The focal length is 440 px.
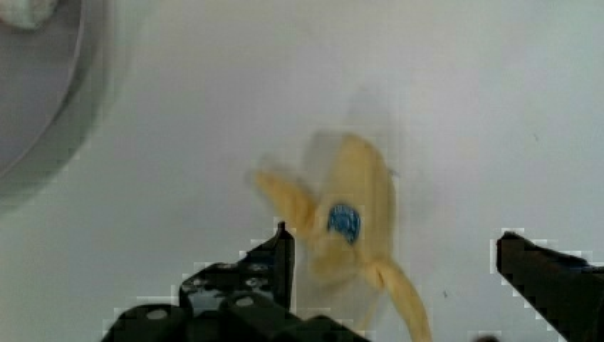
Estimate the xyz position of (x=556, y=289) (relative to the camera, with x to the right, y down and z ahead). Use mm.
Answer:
(75, 37, 133)

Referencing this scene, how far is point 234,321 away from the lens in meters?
0.097

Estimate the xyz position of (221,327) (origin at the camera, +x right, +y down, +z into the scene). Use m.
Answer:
(-0.020, 0.037, 0.102)

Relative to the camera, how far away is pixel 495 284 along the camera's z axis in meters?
0.228

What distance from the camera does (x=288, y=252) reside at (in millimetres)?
142

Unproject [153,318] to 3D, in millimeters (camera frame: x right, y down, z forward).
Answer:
(-34, 33, 96)

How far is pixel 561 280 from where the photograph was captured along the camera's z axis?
0.130 metres

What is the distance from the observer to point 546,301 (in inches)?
5.46

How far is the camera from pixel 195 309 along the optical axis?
10.6 cm

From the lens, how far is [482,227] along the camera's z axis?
0.760 ft

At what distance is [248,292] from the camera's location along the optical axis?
10.7cm

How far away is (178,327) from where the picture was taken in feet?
0.308
